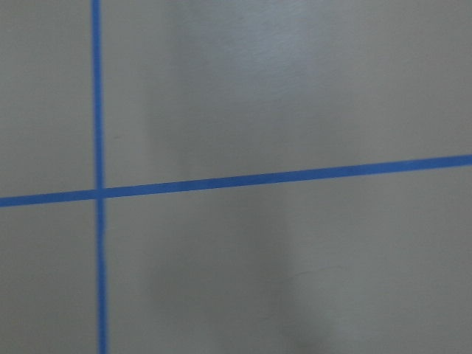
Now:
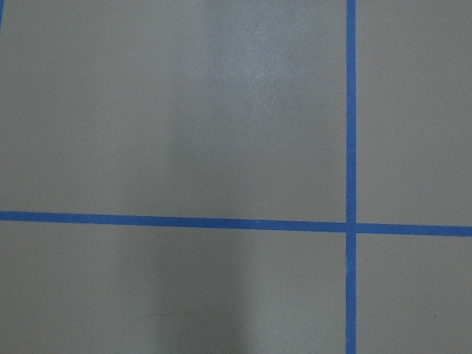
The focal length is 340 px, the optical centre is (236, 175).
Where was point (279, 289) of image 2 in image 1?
[431, 233]
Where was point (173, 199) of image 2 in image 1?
[304, 152]
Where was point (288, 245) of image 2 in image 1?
[436, 187]
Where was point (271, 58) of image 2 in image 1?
out of view
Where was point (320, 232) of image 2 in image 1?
[469, 168]
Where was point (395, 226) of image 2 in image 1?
out of view
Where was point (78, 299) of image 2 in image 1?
[219, 265]
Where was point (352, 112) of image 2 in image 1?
out of view
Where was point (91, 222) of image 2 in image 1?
[221, 186]
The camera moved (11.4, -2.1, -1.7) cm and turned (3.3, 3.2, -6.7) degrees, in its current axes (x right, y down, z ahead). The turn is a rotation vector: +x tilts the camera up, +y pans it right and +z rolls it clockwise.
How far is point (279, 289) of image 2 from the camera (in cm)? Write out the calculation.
In image 1: (431, 233)
Lens distortion: small
Corrected for the turn = (431, 233) rotated by (-3.3, -3.2, 6.7) degrees = (400, 272)
Parallax in x = 400 − 279 = 121 px
Pixels from centre = 400 − 236 = 164 px
Depth = (focal length × move right − pixels from centre × move ahead) ÷ parallax = (340 × 11.4 − 164 × (-1.7)) ÷ 121 = (3876 − (-278.8)) ÷ 121 = 4154.8 ÷ 121 = 34.3 cm
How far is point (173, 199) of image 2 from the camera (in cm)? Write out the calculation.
In image 1: (304, 152)
Lens distortion: small
Corrected for the turn = (304, 152) rotated by (-3.3, -3.2, 6.7) degrees = (285, 179)
Parallax in x = 285 − 173 = 112 px
Pixels from centre = 285 − 236 = 49 px
Depth = (focal length × move right − pixels from centre × move ahead) ÷ parallax = (340 × 11.4 − 49 × (-1.7)) ÷ 112 = (3876 − (-83.3)) ÷ 112 = 3959.3 ÷ 112 = 35.4 cm
